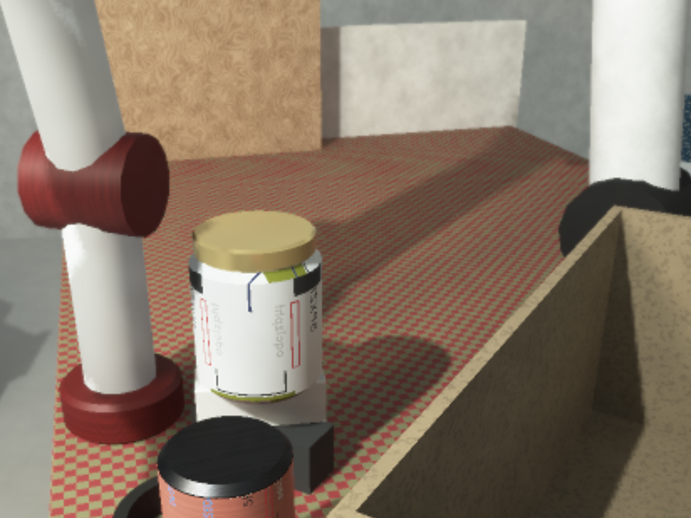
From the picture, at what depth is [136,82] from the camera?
132.1cm

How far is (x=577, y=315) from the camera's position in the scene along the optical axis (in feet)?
1.728

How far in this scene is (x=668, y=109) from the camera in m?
0.705

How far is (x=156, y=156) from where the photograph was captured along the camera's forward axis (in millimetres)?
573

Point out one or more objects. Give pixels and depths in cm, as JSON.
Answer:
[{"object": "jar", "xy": [257, 305], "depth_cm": 48.9}]

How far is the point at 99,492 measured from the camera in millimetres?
548

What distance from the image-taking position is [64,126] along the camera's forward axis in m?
0.517

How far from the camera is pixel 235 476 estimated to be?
36.8cm
